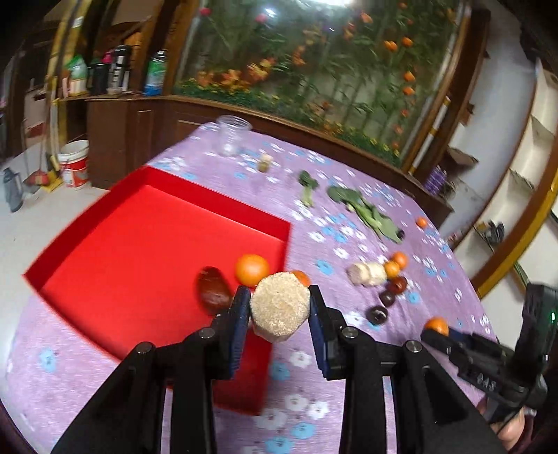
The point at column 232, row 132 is 62 millimetres above the work surface.
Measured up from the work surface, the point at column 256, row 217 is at 23 millimetres.
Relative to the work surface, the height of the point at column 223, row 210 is 16 millimetres.
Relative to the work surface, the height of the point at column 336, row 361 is 123 millimetres.
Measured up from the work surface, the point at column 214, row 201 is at 25 millimetres.
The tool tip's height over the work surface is 87 millimetres.
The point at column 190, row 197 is 19 millimetres above the work surface.
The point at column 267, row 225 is 16 millimetres above the work surface.
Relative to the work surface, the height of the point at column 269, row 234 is 0 millimetres.
